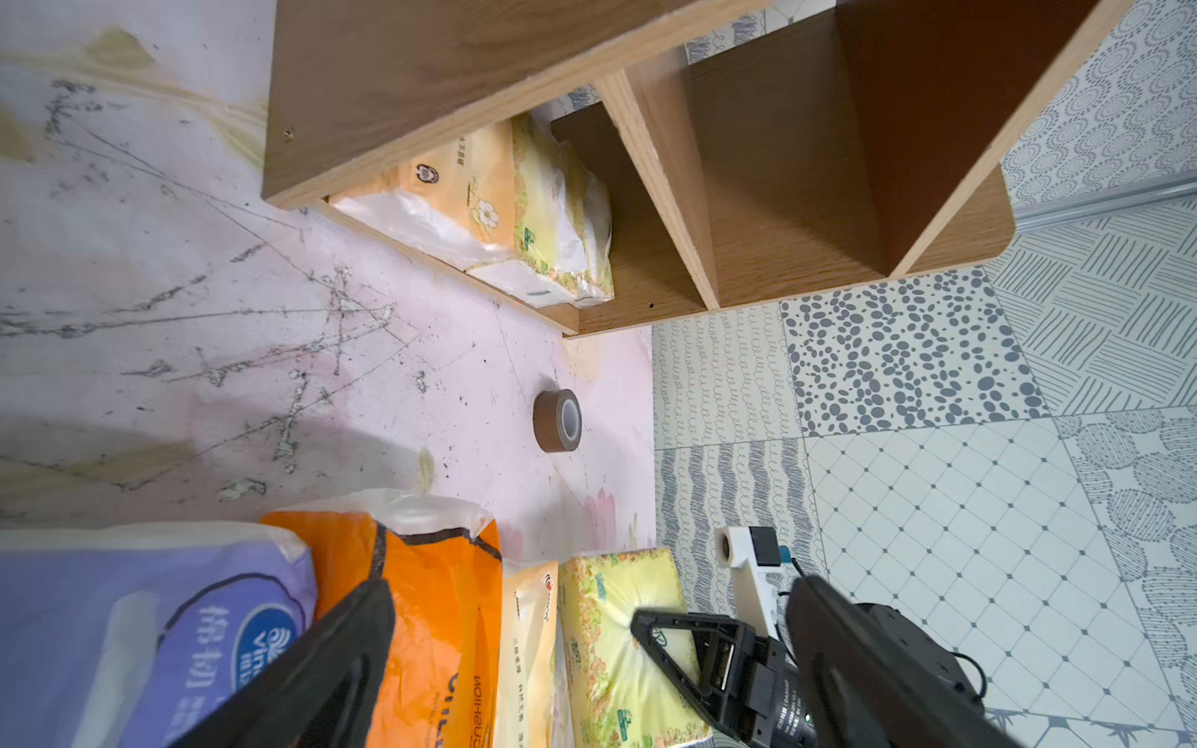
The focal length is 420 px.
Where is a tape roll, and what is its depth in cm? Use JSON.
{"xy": [555, 409], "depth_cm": 39.0}
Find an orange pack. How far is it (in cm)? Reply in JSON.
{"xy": [438, 567], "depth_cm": 17.1}
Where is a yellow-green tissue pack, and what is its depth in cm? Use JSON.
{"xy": [629, 710], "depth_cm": 29.0}
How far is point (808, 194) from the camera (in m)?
0.395
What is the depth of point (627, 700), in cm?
29.2
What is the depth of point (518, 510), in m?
0.354
